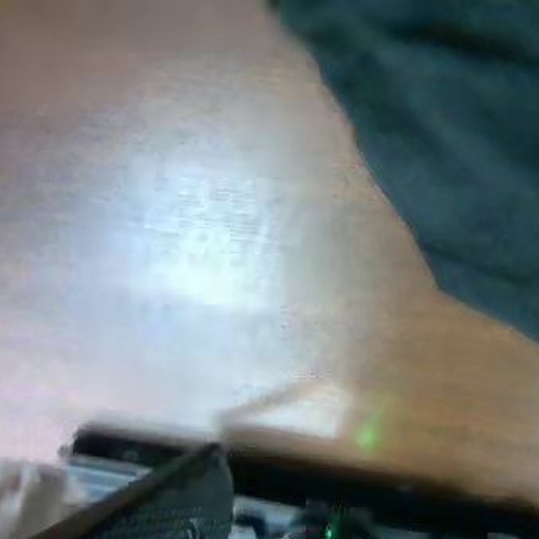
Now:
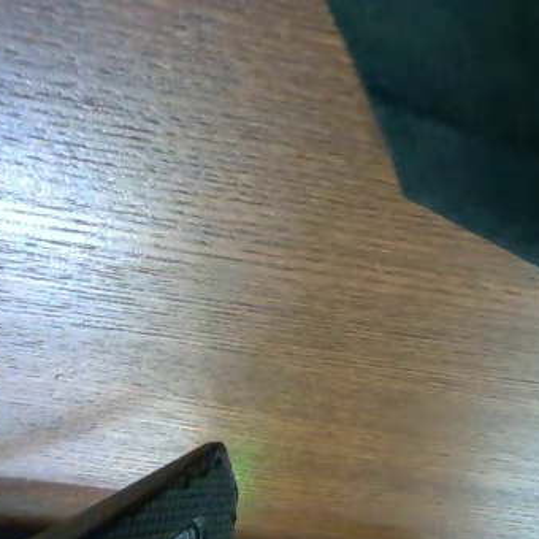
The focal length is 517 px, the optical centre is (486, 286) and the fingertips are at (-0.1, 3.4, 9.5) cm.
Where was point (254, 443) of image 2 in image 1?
[379, 410]
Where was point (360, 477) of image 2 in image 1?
[440, 433]
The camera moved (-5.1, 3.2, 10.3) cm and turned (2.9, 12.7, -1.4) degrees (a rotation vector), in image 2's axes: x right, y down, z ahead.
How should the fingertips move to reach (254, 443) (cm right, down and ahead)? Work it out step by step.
Same point in image 1: (379, 410)
Lens distortion: small, but the shift is too small to rely on once the turn is undone
Estimated depth ~ 17.1 cm
Right of the camera = (x - centre x) * depth / focal length = (254 - 486) * 17.1 / 517 = -7.7 cm
Down from the camera = (y - centre y) * depth / focal length = (443 - 286) * 17.1 / 517 = 5.2 cm
From the fingertips = (right, down, depth) - fingertips = (-7.7, 5.2, 17.1) - (-0.1, 3.4, 9.5) = (-7.6, 1.8, 7.6) cm
Between the fingers? no
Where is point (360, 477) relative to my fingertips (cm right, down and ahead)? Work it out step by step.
Same point in image 1: (440, 433)
Lens distortion: small
Corrected for the turn = (440, 433) rotated by (-2.9, -12.7, 1.4) degrees = (314, 467)
Shift in x = 314 - 360 = -46 px
Pixels from centre = 314 - 486 = -172 px
Depth = (focal length * move right - pixels from centre * move ahead) / shift = (517 * (-5.1) - (-172) * 10.3) / (-46) = (-2636.7 - (-1771.6)) / (-46) = -865.1 / (-46) = 18.8 cm
Right of the camera = (x - centre x) * depth / focal length = (360 - 486) * 18.8 / 517 = -4.6 cm
Down from the camera = (y - centre y) * depth / focal length = (477 - 286) * 18.8 / 517 = 6.9 cm
From the fingertips = (right, down, depth) - fingertips = (-4.6, 6.9, 18.8) - (-0.1, 3.4, 9.5) = (-4.5, 3.5, 9.3) cm
Between the fingers? no
